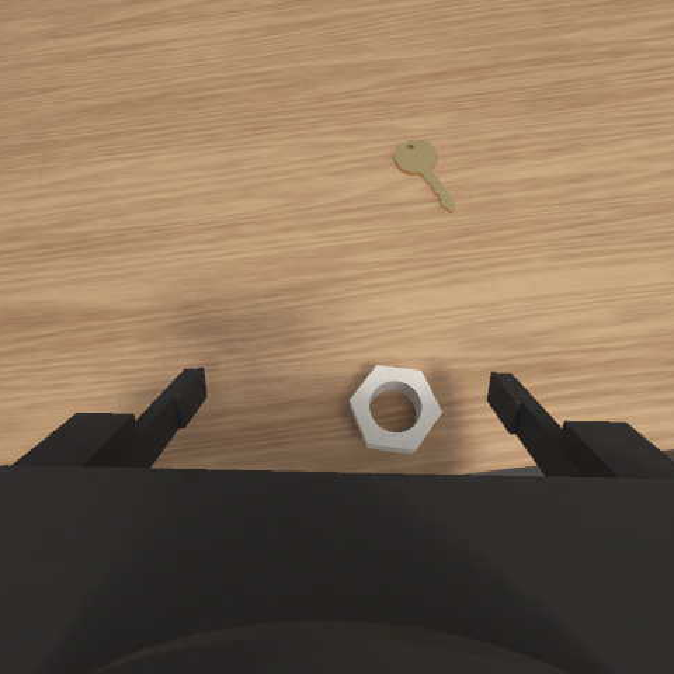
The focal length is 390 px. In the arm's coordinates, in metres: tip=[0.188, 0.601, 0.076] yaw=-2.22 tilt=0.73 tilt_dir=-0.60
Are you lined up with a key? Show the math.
Key: pixel (423, 167)
Spot straight below the gripper: (349, 406)
Offset right in the picture: about 0.041 m
Offset up in the picture: about 0.134 m
Picture right, in the arm's axes = (cos(yaw), sin(yaw)) = (cos(-2.22), sin(-2.22)) = (-0.605, -0.797)
Picture up, in the arm's axes = (-sin(yaw), cos(yaw)) = (0.797, -0.605)
Move = offset right * picture right + offset up * picture up = 0.041 * (-0.605, -0.797) + 0.134 * (0.797, -0.605) = (0.082, -0.114) m
New position = tip + move = (0.188, 0.601) + (0.082, -0.114) = (0.270, 0.487) m
Length of the move = sqrt(0.082^2 + (-0.114)^2) = 0.140 m
Lined up (within 0.02 m)? 0.140 >= 0.02, so no
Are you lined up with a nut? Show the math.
Nut: pixel (402, 385)
Spot straight below the gripper: (349, 406)
Offset right in the picture: about 0.022 m
Offset up in the picture: about 0.007 m
Picture right, in the arm's axes = (cos(yaw), sin(yaw)) = (cos(-2.22), sin(-2.22)) = (-0.605, -0.797)
Picture up, in the arm's axes = (-sin(yaw), cos(yaw)) = (0.797, -0.605)
Move = offset right * picture right + offset up * picture up = 0.022 * (-0.605, -0.797) + 0.007 * (0.797, -0.605) = (-0.008, -0.022) m
New position = tip + move = (0.188, 0.601) + (-0.008, -0.022) = (0.180, 0.579) m
Length of the move = sqrt((-0.008)^2 + (-0.022)^2) = 0.023 m
Lined up (within 0.02 m)? 0.023 >= 0.02, so no
